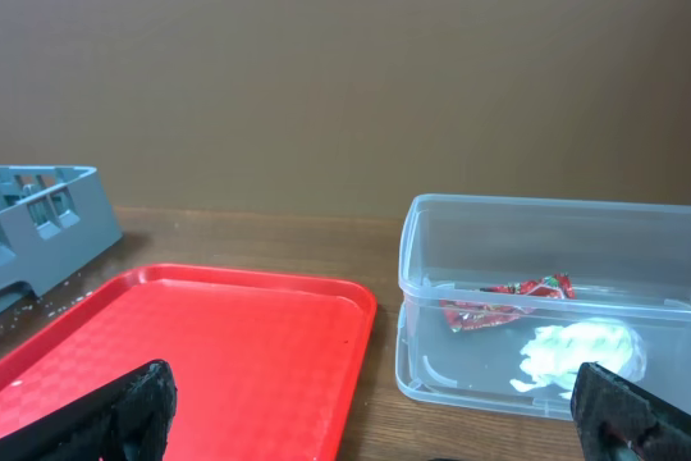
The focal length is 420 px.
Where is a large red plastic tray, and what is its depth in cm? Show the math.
Position in the image: (259, 334)
Edges: (10, 354), (358, 370)
Size in the image = √((358 − 10)² + (370 − 354)²) = 348 px
Real size ≈ 30.6 cm
Depth = focal length × real size / size in the image = 420 × 30.6 / 348 = 36.9 cm
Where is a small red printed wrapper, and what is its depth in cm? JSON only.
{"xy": [561, 288], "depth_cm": 42.1}
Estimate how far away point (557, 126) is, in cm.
53.9
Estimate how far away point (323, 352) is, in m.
0.37
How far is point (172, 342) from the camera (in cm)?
38.7
